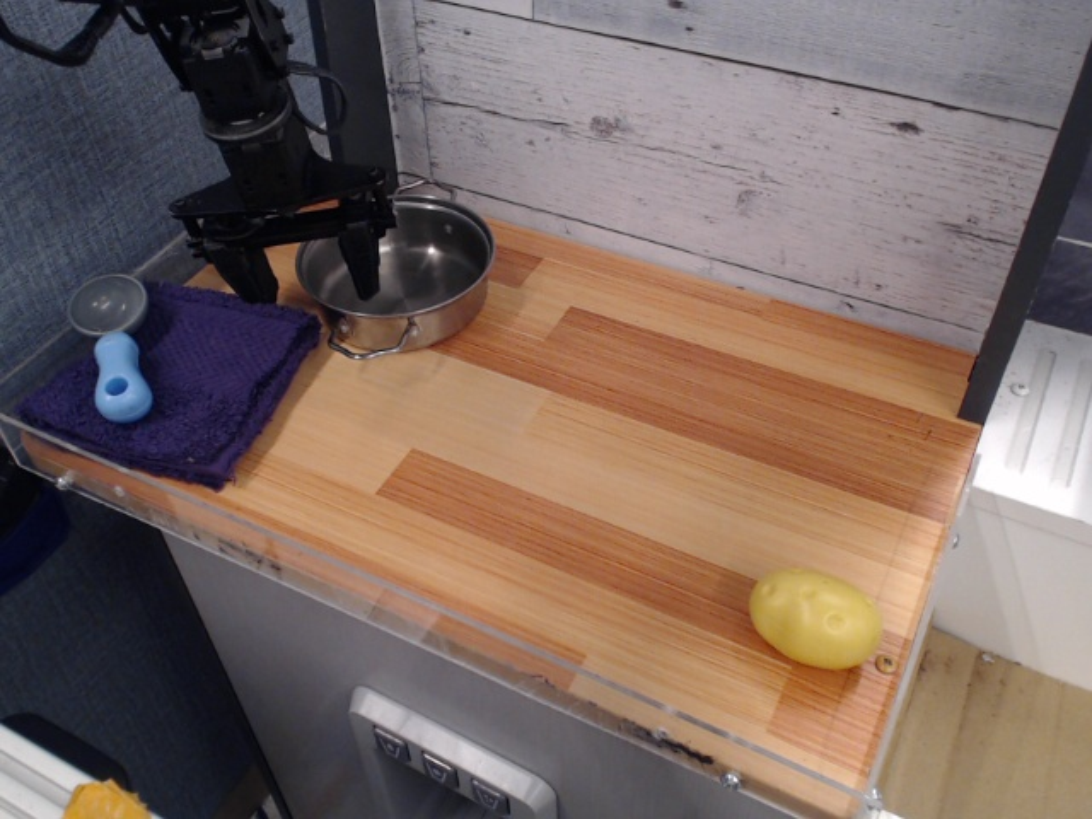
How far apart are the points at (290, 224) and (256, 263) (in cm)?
3.7
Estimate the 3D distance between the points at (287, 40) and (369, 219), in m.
0.088
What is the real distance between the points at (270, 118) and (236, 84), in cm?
2.0
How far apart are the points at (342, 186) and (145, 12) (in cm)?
11.2
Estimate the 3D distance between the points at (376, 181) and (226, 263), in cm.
8.4
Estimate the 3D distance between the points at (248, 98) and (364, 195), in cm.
7.8
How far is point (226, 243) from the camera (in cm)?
49.0
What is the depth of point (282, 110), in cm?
44.7
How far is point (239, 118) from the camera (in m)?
0.441
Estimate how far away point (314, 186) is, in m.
0.484
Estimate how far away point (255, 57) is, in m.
0.426
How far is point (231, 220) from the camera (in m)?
0.502
